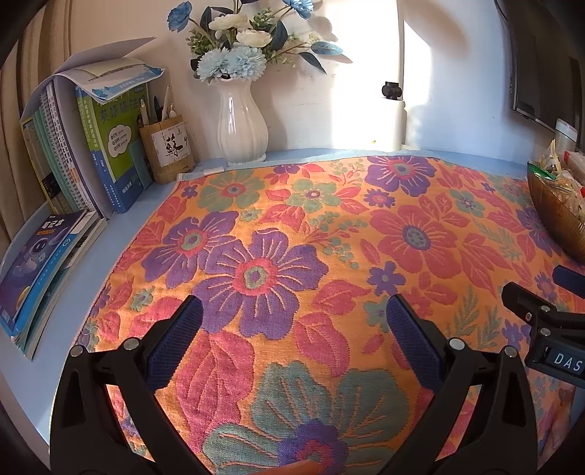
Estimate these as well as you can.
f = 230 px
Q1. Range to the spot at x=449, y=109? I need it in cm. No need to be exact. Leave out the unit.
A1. 35

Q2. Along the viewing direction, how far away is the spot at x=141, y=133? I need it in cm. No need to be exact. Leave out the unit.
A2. 32

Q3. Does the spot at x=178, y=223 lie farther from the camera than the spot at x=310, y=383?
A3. yes

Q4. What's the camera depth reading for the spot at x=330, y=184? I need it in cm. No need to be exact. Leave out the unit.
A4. 29

